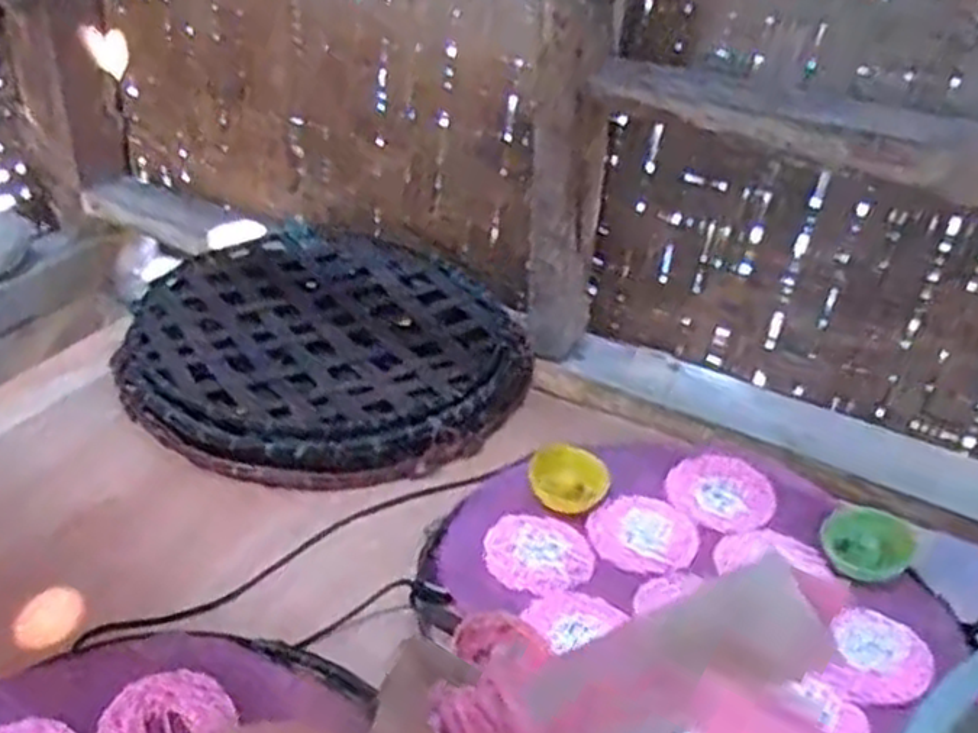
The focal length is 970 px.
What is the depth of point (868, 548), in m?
0.703
